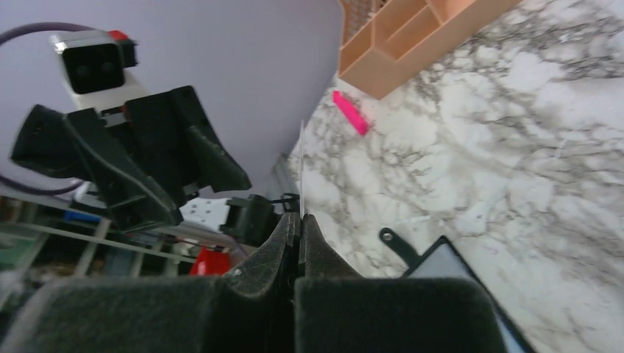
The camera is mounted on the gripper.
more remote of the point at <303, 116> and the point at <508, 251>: the point at <303, 116>
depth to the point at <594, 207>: 10 in
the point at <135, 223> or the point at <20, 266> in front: the point at <135, 223>
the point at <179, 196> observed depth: 11 in
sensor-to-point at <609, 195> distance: 10 in
